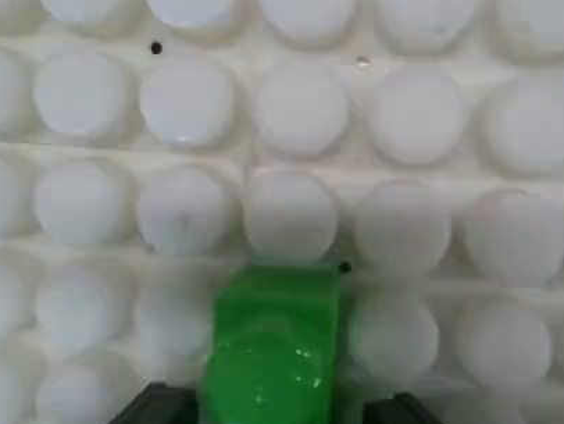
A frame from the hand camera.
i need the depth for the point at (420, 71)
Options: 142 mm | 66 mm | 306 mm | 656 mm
142 mm

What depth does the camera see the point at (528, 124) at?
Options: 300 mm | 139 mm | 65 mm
139 mm

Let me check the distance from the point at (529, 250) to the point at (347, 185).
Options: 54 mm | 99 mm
54 mm

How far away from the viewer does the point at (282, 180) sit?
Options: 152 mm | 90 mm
152 mm

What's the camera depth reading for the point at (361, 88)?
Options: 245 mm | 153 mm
153 mm

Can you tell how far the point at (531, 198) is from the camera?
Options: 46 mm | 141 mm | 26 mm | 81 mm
141 mm

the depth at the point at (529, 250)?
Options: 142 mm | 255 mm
142 mm

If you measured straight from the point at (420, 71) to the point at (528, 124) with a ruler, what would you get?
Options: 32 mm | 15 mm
32 mm

